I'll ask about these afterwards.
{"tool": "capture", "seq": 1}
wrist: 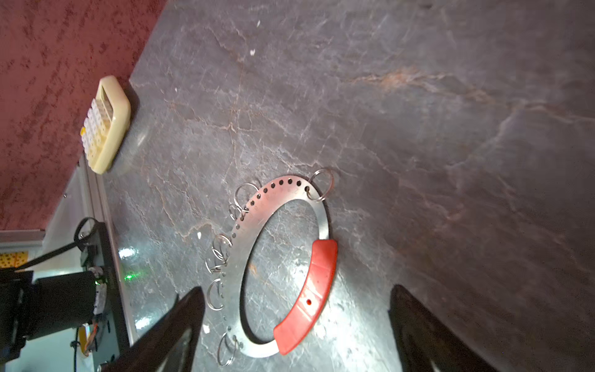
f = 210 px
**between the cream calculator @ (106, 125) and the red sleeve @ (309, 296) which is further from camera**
the cream calculator

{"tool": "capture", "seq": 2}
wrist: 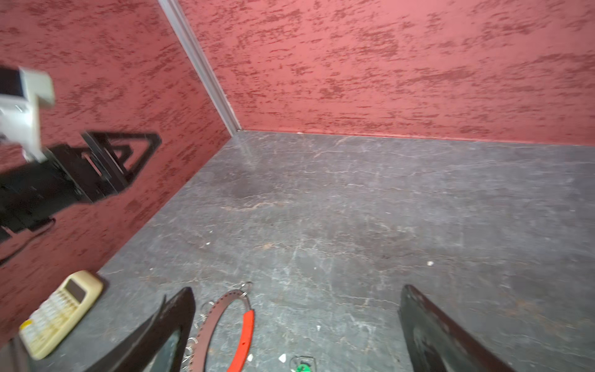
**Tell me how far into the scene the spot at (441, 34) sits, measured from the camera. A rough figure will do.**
roughly 36 cm

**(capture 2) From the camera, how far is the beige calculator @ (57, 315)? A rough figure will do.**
roughly 42 cm

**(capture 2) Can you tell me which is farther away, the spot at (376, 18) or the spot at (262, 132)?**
the spot at (262, 132)

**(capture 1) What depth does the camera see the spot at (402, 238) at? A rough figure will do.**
roughly 12 cm

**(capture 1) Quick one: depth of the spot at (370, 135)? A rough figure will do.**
roughly 14 cm

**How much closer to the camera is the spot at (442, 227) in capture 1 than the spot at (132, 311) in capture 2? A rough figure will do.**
29 cm

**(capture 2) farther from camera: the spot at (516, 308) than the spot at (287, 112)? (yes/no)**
no

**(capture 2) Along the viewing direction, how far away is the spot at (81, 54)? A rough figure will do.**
roughly 47 cm

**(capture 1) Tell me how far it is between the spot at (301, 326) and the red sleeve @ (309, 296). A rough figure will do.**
roughly 2 cm

